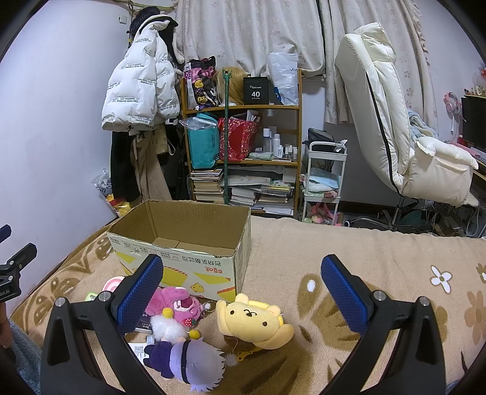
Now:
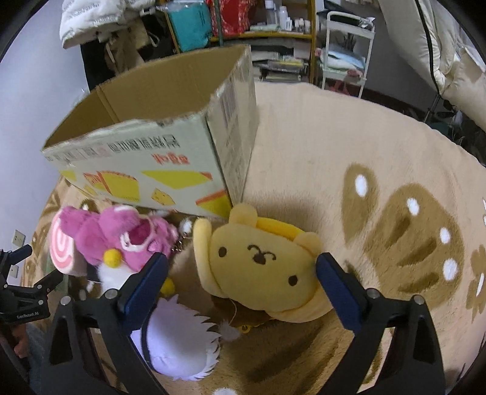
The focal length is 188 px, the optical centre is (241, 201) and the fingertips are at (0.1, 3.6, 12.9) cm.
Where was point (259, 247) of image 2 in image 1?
[249, 310]
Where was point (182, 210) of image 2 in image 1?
[206, 296]
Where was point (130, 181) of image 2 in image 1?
[181, 275]
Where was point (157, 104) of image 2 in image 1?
[189, 228]
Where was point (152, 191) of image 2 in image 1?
[193, 283]
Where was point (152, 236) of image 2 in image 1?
[192, 305]
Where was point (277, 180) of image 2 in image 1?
[260, 285]
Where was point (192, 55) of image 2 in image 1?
[216, 205]
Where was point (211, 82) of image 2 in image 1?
[229, 230]
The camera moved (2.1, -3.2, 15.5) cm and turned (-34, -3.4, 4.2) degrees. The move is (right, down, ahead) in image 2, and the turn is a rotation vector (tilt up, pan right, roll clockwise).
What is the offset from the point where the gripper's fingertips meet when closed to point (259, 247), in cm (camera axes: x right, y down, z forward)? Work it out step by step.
In image 1: (249, 310)
Lens distortion: too large to triangulate
Estimated depth ≈ 11.3 cm
Right of the camera = (x - centre x) · depth / focal length = (259 - 241) · 11.3 / 188 = 1.1 cm
Down from the camera = (y - centre y) · depth / focal length = (247 - 201) · 11.3 / 188 = 2.8 cm
From the fingertips = (right, down, depth) - fingertips = (1.1, 2.8, 11.3) - (0.1, 3.6, 12.9) = (1.0, -0.8, -1.6) cm
Between the fingers? maybe
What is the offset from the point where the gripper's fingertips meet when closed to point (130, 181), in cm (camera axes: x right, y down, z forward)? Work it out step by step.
In image 1: (181, 275)
Lens distortion: too large to triangulate
Estimated depth ≈ 14.0 cm
Right of the camera ≈ -9.6 cm
Down from the camera ≈ -1.7 cm
From the fingertips = (right, down, depth) - fingertips = (-9.6, -1.7, 14.0) - (0.1, 3.6, 12.9) = (-9.7, -5.3, 1.1) cm
Between the fingers? no
